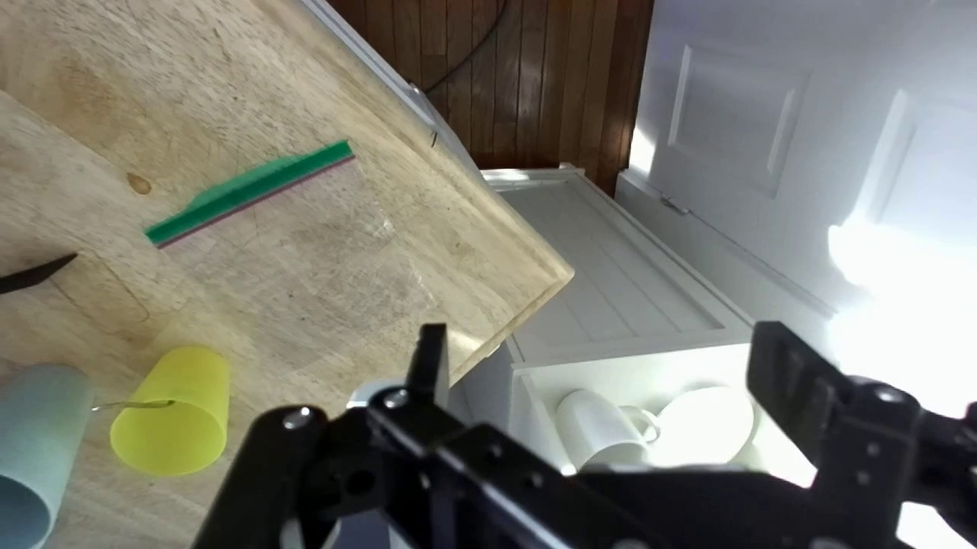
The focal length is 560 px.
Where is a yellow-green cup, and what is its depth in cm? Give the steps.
Pixel: (168, 439)
Endpoints: (139, 385), (224, 446)
Size in the image = sqrt((224 - 139)^2 + (446 - 385)^2) = 105 px
True size ≈ 7.7 cm
Depth = focal length * true size / size in the image = 560 * 7.7 / 105 = 41.1 cm
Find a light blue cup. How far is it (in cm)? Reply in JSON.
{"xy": [49, 393], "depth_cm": 42.5}
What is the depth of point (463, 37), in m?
1.263
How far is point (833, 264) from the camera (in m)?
0.811
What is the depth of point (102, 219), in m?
0.413
